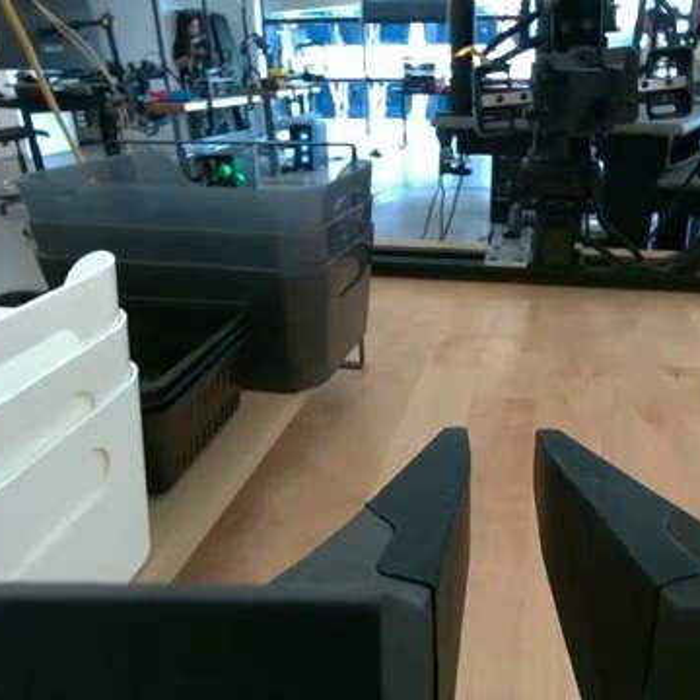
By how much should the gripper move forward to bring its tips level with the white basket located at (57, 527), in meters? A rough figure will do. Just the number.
0.07
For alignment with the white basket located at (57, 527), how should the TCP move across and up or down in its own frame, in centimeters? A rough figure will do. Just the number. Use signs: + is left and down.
+13, +6
